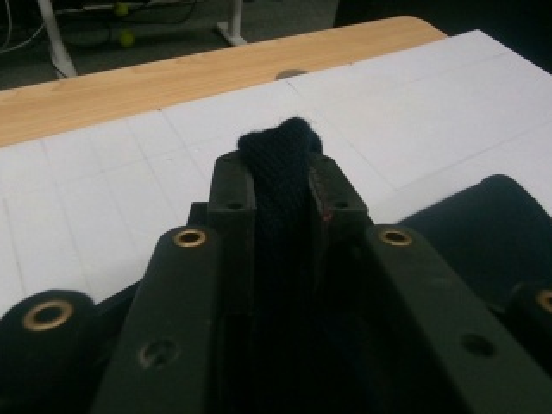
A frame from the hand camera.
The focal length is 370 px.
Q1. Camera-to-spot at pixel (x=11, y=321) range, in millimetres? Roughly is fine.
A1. The spot at pixel (x=11, y=321) sits about 58 mm away.

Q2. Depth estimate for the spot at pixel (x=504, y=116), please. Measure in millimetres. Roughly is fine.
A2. The camera is 356 mm from the spot at pixel (x=504, y=116).

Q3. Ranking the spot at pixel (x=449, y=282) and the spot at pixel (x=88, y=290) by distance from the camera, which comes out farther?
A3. It would be the spot at pixel (x=88, y=290).

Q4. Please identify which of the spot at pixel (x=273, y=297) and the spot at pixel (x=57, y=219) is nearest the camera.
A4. Looks like the spot at pixel (x=273, y=297).

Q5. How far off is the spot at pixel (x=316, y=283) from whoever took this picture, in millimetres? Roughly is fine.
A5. I'd say 94 mm.

